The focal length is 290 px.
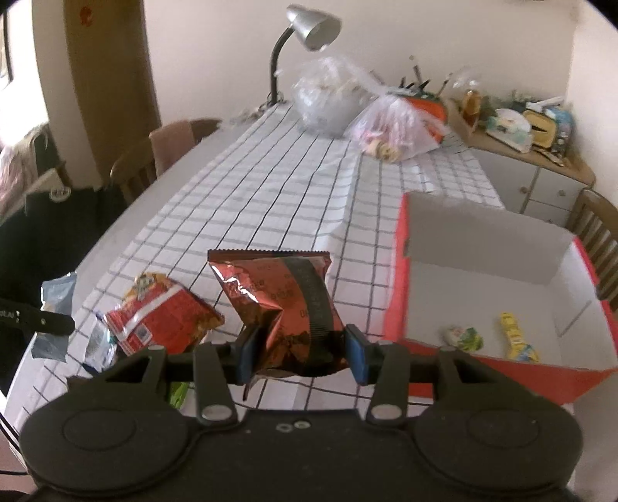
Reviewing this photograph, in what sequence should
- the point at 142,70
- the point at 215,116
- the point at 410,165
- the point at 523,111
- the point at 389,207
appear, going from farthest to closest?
the point at 142,70 > the point at 215,116 > the point at 523,111 > the point at 410,165 > the point at 389,207

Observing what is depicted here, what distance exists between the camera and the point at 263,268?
145 mm

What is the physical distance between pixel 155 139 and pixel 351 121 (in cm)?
60.5

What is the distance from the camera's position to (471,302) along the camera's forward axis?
0.33 m

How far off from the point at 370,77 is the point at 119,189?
2.430 ft

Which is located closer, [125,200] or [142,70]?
[125,200]

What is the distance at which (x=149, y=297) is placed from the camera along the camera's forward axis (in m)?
0.27

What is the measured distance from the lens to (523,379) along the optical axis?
17.7 centimetres

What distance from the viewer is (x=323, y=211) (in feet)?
1.56

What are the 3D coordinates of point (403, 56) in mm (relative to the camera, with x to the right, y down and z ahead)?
(363, -754, 808)

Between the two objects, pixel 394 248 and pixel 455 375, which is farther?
pixel 394 248

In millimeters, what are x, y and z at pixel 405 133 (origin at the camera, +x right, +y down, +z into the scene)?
(224, -286, 562)

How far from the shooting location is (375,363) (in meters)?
0.09

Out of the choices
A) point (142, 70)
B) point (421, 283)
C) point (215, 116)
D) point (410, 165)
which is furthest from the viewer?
point (142, 70)

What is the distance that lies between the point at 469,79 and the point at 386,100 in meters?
0.46

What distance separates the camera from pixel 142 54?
5.745 ft

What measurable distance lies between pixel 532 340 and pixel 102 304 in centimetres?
59.6

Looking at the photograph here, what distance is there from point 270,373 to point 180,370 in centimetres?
5.4

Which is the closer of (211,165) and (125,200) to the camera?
(211,165)

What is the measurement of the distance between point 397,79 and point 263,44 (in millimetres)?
524

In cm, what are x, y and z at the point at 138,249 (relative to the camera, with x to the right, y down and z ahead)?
(-27.5, -2.3, 42.3)

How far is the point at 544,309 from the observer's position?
31.0 centimetres

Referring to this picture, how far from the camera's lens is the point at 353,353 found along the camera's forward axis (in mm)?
111
